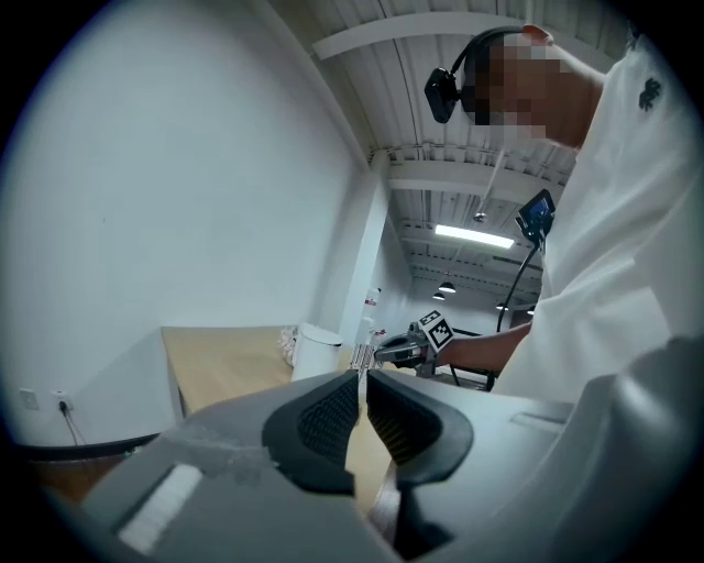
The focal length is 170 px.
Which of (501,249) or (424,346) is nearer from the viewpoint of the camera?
(424,346)

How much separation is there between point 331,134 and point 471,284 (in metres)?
4.65

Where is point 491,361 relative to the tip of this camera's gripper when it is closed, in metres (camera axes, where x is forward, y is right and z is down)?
(0.215, 0.340, 0.145)

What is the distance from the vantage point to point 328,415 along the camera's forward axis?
0.07 metres

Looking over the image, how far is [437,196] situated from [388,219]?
90.3 centimetres

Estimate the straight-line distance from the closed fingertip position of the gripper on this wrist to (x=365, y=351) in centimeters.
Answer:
29.2

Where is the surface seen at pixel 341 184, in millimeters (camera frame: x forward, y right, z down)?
(1469, -114, -960)

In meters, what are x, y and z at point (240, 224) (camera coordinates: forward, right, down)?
(0.779, -0.616, -0.318)

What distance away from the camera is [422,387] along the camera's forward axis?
0.07 m

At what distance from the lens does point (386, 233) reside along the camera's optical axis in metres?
3.14

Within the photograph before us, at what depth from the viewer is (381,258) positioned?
10.196 feet

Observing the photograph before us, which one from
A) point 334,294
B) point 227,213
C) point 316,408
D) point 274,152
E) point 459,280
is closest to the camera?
point 316,408

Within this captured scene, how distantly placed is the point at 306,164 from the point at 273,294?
0.98 meters

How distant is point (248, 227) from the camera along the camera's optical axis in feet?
2.69

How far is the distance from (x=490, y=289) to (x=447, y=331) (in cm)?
497.0

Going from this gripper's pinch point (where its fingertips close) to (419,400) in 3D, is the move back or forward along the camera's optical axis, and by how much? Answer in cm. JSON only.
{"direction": "back", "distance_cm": 4.9}

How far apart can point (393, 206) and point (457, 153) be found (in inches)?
58.10

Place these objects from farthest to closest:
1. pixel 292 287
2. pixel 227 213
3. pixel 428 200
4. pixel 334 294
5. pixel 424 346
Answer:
pixel 428 200 > pixel 334 294 > pixel 292 287 > pixel 227 213 > pixel 424 346

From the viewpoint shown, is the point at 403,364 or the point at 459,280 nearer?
the point at 403,364

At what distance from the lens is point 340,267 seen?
5.394 feet

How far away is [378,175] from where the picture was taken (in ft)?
5.47

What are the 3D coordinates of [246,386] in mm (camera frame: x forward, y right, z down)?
(428, -341, 333)

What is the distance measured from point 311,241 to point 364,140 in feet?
4.46

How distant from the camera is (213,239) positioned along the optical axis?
673mm

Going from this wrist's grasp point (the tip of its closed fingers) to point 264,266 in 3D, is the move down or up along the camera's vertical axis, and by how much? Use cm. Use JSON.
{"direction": "up", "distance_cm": 15.7}

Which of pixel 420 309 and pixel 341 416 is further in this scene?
pixel 420 309

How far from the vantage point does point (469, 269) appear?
150.53 inches
